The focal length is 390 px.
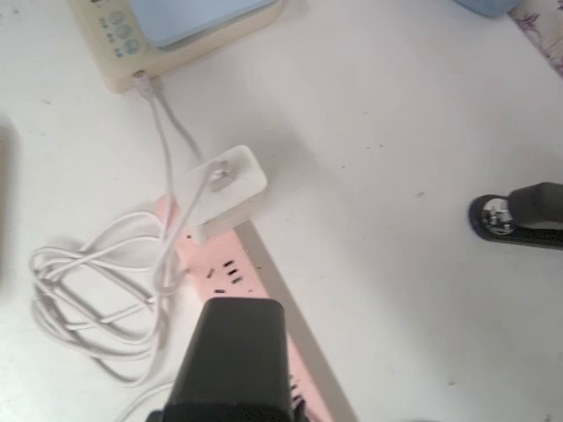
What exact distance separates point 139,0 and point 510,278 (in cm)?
37.4

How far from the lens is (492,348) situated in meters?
0.336

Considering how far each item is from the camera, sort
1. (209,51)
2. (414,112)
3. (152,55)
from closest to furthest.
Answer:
(152,55)
(209,51)
(414,112)

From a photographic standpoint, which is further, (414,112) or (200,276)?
(414,112)

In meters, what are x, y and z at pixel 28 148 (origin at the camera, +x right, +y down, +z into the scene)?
(-0.208, -0.048, 0.295)

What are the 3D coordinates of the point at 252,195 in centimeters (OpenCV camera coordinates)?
(-1.9, -0.9, 23.6)

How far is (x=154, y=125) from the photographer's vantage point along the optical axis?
321mm

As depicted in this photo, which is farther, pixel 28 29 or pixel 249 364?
pixel 28 29

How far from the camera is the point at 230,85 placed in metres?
0.344

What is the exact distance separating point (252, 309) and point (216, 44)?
0.939 feet

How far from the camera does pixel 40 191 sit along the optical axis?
290 millimetres

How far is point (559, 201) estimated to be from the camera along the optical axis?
0.307m

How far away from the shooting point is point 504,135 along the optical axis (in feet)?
1.263

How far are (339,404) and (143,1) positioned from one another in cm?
33.6

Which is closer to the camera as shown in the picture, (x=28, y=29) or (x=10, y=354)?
(x=10, y=354)

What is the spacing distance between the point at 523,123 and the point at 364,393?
27.2cm

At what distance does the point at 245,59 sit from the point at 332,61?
0.080 metres

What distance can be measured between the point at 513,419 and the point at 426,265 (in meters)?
0.123

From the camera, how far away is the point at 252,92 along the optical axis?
1.135 feet

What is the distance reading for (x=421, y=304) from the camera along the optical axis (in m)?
0.332

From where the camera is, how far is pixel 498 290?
1.144 feet

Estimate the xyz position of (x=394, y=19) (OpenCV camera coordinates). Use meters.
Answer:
(0.104, -0.170, 0.392)

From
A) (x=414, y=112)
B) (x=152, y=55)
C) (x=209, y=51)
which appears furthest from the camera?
(x=414, y=112)
